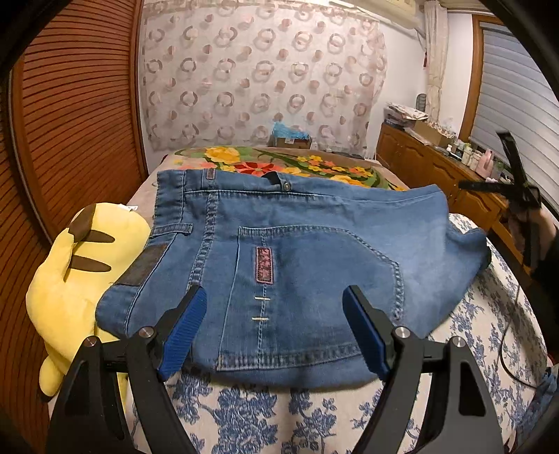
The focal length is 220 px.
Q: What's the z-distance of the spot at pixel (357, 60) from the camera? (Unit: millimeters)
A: 1373mm
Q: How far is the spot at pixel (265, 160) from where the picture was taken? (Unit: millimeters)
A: 1128mm
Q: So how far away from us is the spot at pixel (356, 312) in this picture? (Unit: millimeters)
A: 91mm
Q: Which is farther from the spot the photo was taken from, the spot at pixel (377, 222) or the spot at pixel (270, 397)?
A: The spot at pixel (377, 222)
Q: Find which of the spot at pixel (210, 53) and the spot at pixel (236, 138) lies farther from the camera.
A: The spot at pixel (236, 138)
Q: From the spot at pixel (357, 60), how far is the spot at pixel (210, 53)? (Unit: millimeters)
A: 1282mm
